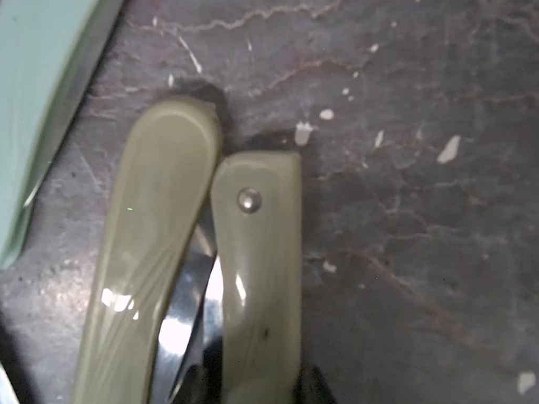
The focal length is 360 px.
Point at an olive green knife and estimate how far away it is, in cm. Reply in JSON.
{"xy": [259, 278], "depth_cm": 8.0}
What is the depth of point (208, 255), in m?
0.090
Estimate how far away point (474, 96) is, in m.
0.086
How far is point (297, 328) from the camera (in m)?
0.083
